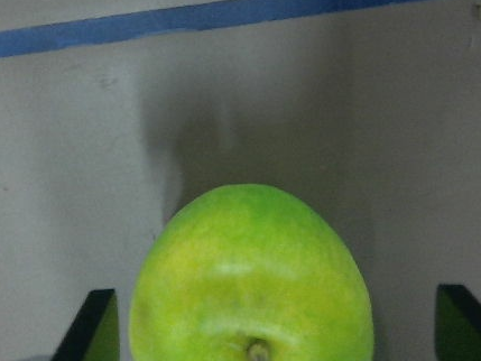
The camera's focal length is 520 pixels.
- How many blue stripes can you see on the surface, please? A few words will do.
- One blue stripe
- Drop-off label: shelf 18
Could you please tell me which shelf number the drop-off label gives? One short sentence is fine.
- The drop-off label gives shelf 18.
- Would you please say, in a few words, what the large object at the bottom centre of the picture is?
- A green apple
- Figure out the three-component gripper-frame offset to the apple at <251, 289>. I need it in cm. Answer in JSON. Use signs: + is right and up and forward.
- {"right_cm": -0.7, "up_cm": 1.2, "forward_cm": -1.9}
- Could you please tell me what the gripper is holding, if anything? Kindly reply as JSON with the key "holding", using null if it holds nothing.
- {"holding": null}
